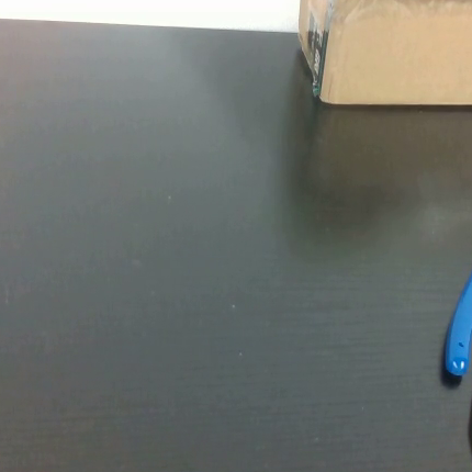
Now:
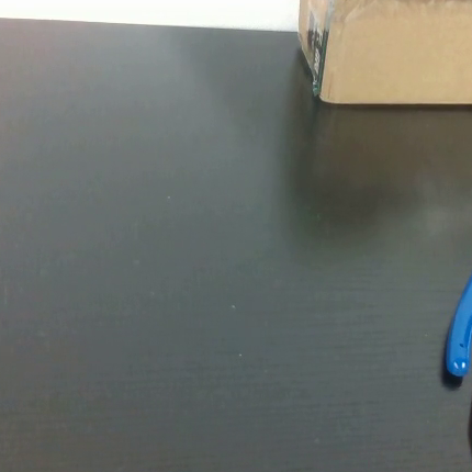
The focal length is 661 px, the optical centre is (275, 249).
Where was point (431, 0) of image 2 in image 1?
[431, 1]
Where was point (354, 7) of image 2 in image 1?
[353, 8]
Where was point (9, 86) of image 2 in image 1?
[10, 87]
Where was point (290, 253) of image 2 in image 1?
[290, 253]
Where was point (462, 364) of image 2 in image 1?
[461, 364]
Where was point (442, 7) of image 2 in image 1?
[442, 8]
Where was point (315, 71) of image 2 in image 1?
[315, 72]
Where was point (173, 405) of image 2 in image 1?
[174, 405]
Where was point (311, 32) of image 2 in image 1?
[311, 33]
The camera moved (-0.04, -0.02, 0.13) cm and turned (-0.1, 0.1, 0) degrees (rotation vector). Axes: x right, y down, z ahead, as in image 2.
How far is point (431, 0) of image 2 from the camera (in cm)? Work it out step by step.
Match in image 1: (431, 1)
Lens distortion: small
Without the rotation = (431, 1) rotated by (0.1, -0.1, 0) degrees = (430, 0)
Disparity in x = 430 − 431 = -1 px, too small to triangulate
Depth ≈ 43.2 cm
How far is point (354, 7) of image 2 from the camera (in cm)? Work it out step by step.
Match in image 1: (353, 8)
Lens distortion: small
Without the rotation = (353, 8) rotated by (0.1, -0.1, 0) degrees = (352, 7)
Disparity in x = 352 − 354 = -2 px, too small to triangulate
Depth ≈ 43.2 cm
